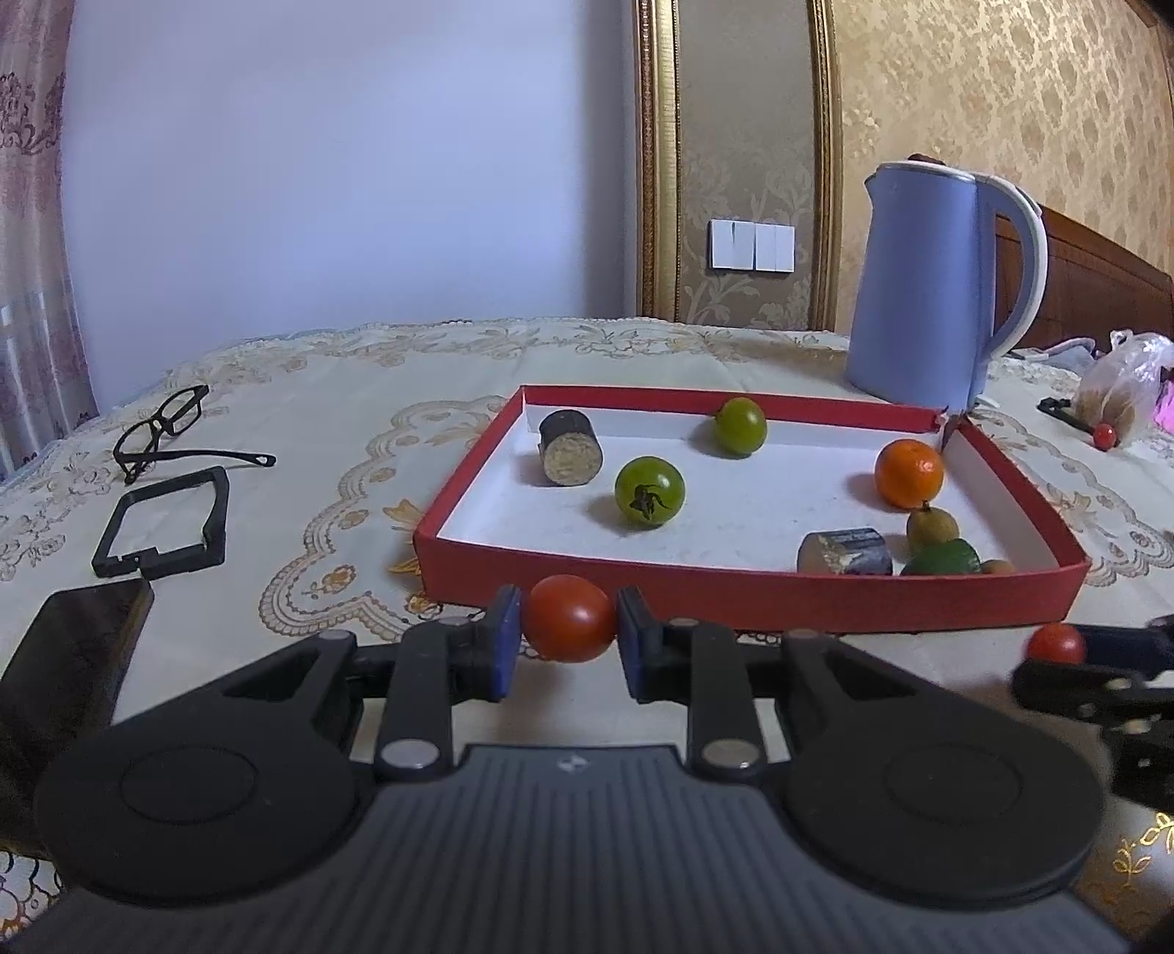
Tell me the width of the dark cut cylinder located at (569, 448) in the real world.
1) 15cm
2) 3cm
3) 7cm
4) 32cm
2) 3cm

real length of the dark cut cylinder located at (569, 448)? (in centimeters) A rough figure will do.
5cm

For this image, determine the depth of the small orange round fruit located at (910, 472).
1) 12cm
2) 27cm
2) 27cm

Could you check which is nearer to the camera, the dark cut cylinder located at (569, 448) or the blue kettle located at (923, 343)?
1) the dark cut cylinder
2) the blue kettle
1) the dark cut cylinder

